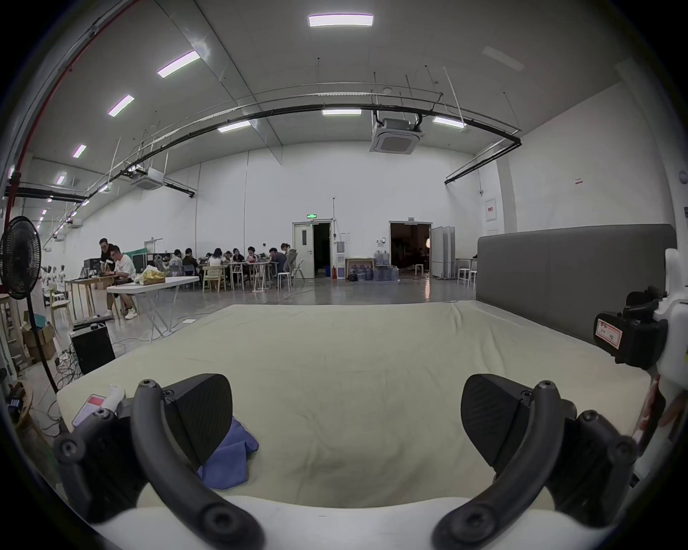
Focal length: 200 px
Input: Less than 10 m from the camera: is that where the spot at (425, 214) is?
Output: yes
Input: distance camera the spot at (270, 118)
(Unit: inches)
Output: Around 193.7 in.
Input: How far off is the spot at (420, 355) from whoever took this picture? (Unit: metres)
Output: Close to 0.675 m.
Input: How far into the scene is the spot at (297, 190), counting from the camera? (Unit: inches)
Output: Looks like 274.4 in.
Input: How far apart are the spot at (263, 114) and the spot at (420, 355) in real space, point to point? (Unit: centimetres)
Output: The distance is about 452.7 cm.
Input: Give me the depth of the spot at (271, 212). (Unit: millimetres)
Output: Close to 7034 mm.
